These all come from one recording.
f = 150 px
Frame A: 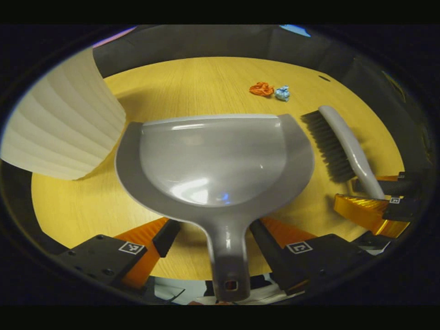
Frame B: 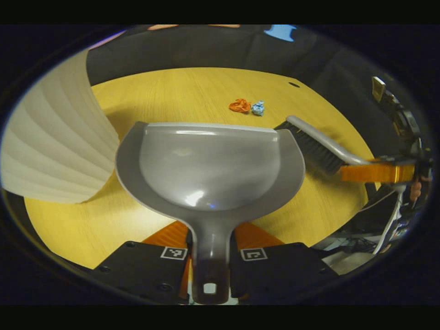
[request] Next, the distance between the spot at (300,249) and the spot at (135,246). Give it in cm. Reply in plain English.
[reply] Around 10.6 cm, point to point.
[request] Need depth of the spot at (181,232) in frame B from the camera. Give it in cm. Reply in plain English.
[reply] Approximately 10.3 cm.
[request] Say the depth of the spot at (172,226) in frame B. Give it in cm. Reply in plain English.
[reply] It's about 11.1 cm away.
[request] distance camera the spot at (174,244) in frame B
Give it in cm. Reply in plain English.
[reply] About 8.5 cm from the camera.
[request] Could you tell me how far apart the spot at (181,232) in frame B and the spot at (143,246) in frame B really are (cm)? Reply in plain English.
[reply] About 3.7 cm apart.
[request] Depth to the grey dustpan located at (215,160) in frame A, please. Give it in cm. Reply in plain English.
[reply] 17.9 cm, roughly.
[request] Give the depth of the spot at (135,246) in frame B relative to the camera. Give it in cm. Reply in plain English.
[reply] I'd say 6.8 cm.
